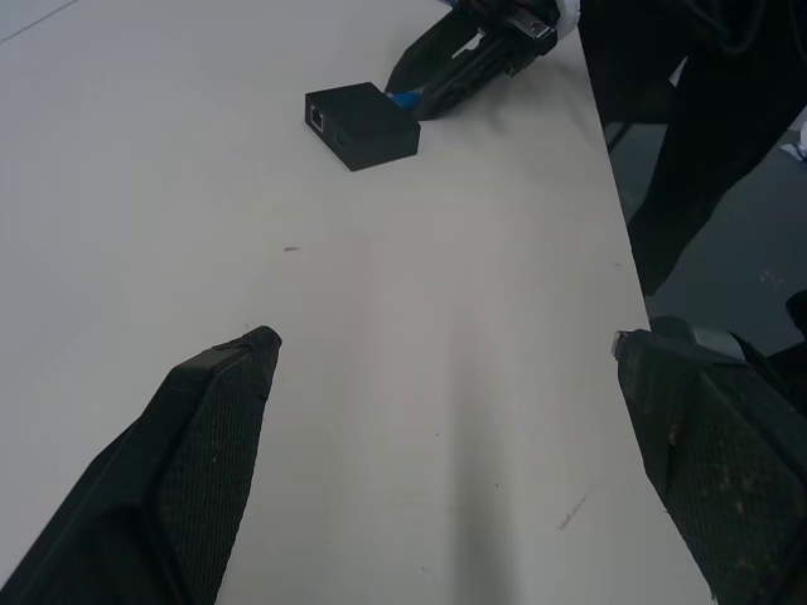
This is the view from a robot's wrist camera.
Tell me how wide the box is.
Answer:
5.3 cm
